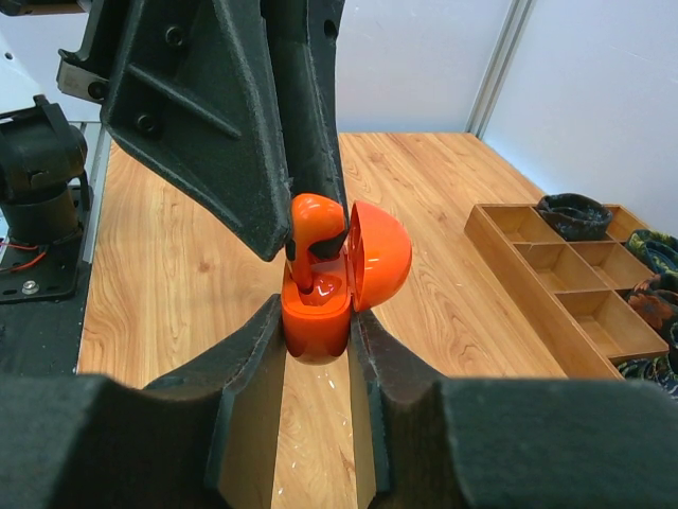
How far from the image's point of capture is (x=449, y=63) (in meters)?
0.815

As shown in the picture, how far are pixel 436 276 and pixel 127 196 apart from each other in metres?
0.417

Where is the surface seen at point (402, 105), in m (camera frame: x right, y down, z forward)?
(0.135, -0.299, 0.841)

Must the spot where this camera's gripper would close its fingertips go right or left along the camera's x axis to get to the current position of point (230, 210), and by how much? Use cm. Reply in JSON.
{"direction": "left", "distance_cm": 2.5}

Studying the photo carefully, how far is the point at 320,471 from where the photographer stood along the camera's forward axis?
0.315m

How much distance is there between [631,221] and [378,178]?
388mm

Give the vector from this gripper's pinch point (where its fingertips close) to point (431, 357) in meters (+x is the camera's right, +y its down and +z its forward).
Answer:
(0.103, 0.088, 0.267)

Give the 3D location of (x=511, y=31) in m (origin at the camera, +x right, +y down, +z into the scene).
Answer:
(0.340, -0.427, 0.792)

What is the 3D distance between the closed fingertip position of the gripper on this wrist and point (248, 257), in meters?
0.355

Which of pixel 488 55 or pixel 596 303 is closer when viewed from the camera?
pixel 596 303

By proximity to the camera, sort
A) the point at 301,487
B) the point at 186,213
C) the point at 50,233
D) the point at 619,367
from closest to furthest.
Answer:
the point at 301,487, the point at 619,367, the point at 50,233, the point at 186,213

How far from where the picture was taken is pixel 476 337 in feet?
1.466

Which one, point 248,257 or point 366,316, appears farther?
point 248,257

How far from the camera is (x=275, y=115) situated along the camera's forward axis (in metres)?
0.115

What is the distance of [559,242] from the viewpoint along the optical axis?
1.729 feet

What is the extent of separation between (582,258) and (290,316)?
0.505 meters

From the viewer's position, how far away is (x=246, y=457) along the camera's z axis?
3.03 inches

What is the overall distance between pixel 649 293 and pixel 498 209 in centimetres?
20.7

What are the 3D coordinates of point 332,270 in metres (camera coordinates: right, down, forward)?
(-0.001, 0.006, 0.127)

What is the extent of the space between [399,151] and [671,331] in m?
0.508

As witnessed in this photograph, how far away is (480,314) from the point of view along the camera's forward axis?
1.560 ft

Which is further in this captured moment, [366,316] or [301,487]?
[301,487]

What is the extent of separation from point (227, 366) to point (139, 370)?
0.321 m

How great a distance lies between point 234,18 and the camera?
0.364 feet

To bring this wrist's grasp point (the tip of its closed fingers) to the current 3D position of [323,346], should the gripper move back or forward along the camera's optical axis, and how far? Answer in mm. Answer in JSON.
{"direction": "back", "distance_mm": 30}

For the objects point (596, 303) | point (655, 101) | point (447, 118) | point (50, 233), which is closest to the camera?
point (50, 233)

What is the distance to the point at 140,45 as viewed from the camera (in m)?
0.126
